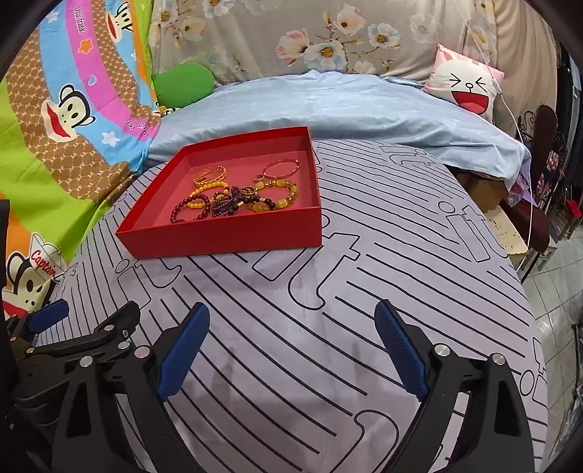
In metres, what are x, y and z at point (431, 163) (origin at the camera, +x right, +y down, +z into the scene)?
(0.253, -0.148, 0.336)

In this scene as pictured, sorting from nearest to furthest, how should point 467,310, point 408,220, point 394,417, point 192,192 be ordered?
point 394,417 < point 467,310 < point 408,220 < point 192,192

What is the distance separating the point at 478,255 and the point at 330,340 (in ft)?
0.626

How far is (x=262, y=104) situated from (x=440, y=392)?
2.340ft

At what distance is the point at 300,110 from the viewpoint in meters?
0.493

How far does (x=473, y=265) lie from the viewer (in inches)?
7.18

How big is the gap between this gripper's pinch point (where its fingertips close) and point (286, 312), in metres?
0.058

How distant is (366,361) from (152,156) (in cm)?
65.2

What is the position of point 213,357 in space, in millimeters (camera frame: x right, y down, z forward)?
(-65, 92, 160)

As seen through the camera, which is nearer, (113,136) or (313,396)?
(313,396)

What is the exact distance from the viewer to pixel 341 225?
0.244 metres

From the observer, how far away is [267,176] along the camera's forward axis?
0.327 m

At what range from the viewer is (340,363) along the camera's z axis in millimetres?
149

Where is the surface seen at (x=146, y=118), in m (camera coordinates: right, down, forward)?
(-0.508, -0.442, 0.570)

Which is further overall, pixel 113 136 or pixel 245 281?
pixel 113 136

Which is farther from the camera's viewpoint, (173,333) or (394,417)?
(394,417)

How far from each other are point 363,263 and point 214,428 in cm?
19.4

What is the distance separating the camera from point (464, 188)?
49.0cm

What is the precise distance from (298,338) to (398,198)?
0.211m

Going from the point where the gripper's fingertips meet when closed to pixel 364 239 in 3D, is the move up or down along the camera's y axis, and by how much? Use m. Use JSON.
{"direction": "up", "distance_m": 0.042}

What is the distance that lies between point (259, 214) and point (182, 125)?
1.887ft

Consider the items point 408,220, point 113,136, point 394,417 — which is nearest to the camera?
point 394,417

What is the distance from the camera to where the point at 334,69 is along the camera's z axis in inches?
36.69

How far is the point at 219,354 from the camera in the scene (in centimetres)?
16.3

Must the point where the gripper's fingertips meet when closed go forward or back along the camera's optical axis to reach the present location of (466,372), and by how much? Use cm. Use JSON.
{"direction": "back", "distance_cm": 7.7}

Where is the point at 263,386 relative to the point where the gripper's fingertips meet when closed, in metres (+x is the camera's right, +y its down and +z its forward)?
(-0.023, 0.069, 0.014)

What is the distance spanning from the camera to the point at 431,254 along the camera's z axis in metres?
0.201
